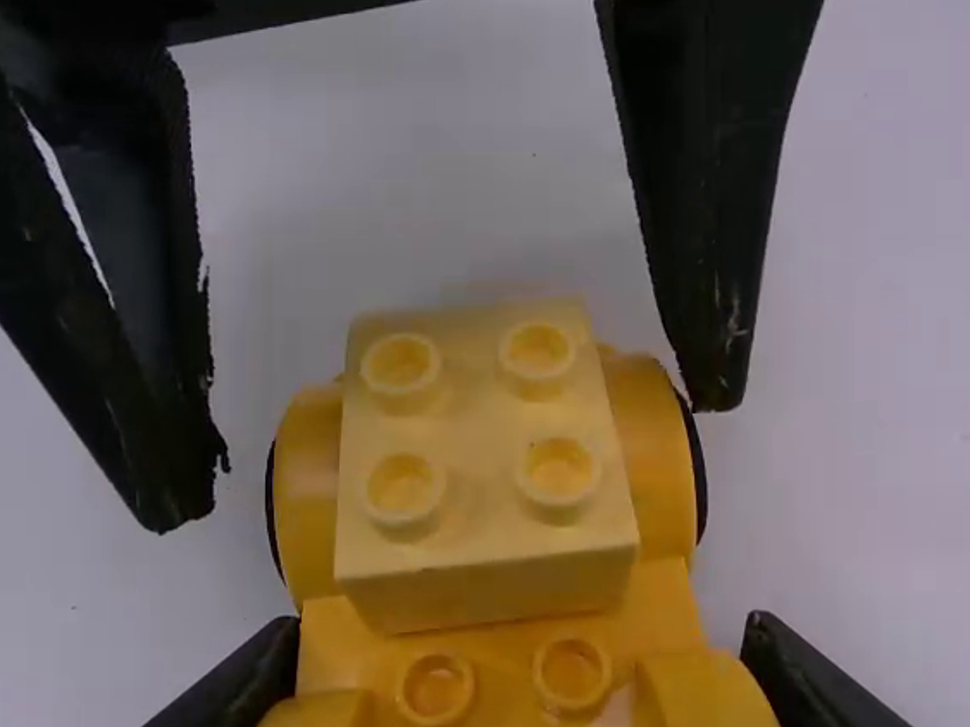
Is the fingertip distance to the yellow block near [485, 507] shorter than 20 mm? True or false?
False
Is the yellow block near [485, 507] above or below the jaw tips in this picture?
Above
